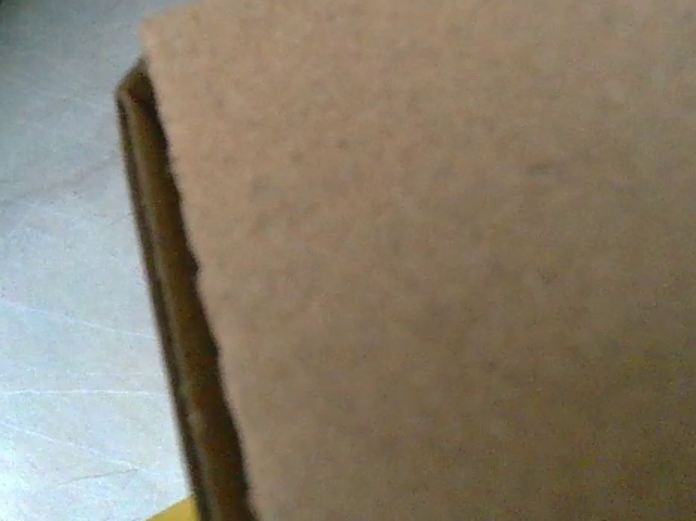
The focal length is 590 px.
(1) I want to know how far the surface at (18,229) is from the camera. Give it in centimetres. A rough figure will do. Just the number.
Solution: 15
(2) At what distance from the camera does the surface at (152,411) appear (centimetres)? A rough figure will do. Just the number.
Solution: 17
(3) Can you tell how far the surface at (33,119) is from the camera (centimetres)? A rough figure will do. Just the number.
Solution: 14
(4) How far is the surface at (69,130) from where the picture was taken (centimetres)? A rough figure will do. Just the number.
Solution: 14
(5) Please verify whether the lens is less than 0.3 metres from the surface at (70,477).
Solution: yes
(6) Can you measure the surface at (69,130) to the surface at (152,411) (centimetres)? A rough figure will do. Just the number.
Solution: 8
